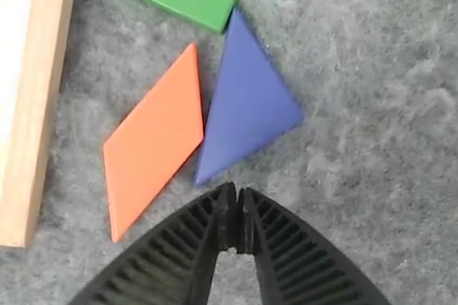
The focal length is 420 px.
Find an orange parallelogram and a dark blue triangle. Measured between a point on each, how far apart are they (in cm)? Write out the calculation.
Orange parallelogram: pixel (151, 145), depth ≈ 15.3 cm
Dark blue triangle: pixel (254, 108), depth ≈ 15.6 cm
Difference in the image plane ≈ 4.0 cm
Depth difference = 15.6 − 15.3 = 0.3 cm
Distance = √(difference in the image plane² + depth difference²) = √(4.0² + 0.3²) = 4.0 cm
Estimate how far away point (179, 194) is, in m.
0.162
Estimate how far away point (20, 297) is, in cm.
15.9
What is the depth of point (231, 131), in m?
0.155
